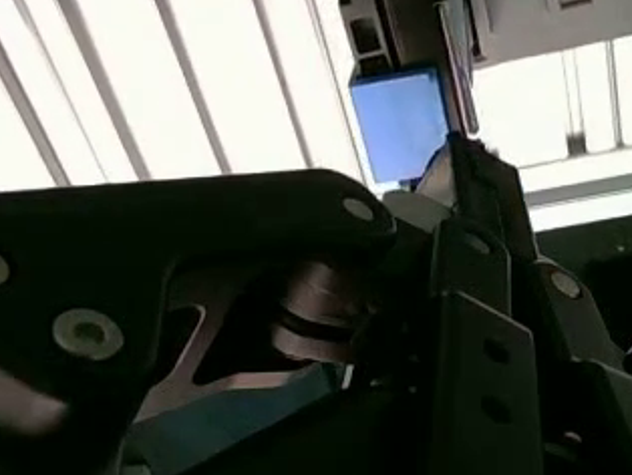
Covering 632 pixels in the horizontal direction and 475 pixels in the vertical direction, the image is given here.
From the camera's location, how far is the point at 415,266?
11.9 centimetres

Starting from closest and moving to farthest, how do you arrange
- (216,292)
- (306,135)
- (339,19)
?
(216,292)
(339,19)
(306,135)

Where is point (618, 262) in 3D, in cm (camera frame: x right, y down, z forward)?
(51.0, 4.2, 129.4)

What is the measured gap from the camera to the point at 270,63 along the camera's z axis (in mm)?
349

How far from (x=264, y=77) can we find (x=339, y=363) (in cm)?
25.1

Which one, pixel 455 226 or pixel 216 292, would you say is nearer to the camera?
pixel 216 292

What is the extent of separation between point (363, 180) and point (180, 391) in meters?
0.273

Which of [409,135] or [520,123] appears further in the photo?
[520,123]

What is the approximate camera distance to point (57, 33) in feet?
1.158

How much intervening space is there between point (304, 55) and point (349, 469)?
0.283 meters

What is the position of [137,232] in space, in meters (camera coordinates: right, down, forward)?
(-0.020, -0.001, 0.096)

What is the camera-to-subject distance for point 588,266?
4.311ft

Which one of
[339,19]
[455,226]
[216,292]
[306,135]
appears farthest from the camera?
[306,135]

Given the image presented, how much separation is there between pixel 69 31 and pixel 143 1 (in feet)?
0.120

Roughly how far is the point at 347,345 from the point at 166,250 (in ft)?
0.111

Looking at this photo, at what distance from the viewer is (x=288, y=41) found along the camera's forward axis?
34.2cm

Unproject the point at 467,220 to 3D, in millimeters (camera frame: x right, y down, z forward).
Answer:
(24, -3, 126)

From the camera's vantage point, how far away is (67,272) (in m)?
0.087

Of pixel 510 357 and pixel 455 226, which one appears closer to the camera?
pixel 510 357

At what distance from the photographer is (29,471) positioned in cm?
7.9

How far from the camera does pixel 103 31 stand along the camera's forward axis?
0.350 m

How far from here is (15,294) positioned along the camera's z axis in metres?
0.081

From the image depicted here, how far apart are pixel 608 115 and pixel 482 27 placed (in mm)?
91
